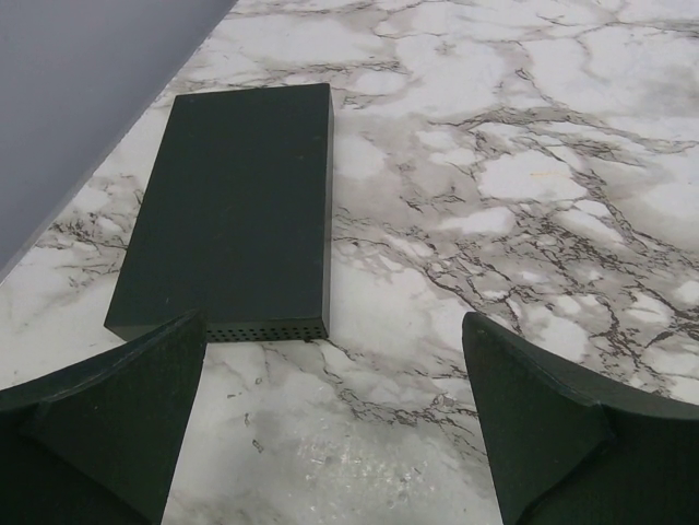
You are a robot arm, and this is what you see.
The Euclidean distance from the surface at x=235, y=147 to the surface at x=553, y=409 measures 8 inches.
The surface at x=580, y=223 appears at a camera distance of 9 inches.
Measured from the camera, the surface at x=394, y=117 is 11 inches away.
